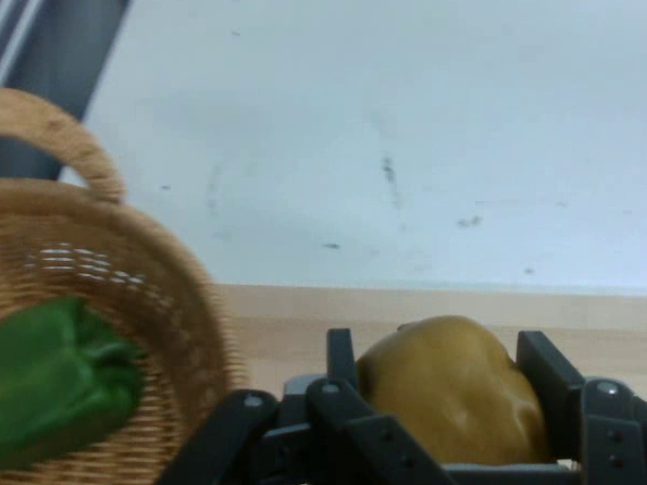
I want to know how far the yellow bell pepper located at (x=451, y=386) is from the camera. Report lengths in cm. approx. 15.2 cm
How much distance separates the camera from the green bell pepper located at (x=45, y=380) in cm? approx. 29.5 cm
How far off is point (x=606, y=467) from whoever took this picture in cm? approx. 10.1 cm
